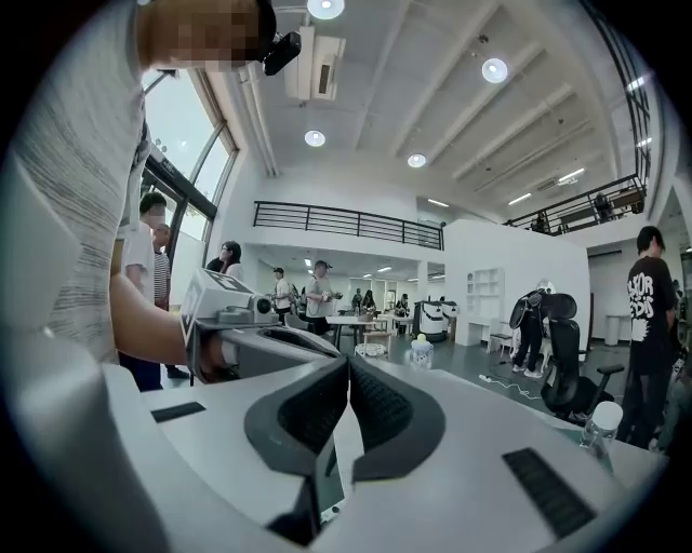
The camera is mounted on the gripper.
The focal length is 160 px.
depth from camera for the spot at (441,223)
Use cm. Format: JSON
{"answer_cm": 588}
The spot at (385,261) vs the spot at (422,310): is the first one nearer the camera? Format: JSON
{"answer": false}
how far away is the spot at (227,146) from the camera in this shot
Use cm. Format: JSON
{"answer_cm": 282}
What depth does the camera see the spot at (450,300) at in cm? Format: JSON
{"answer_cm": 469}
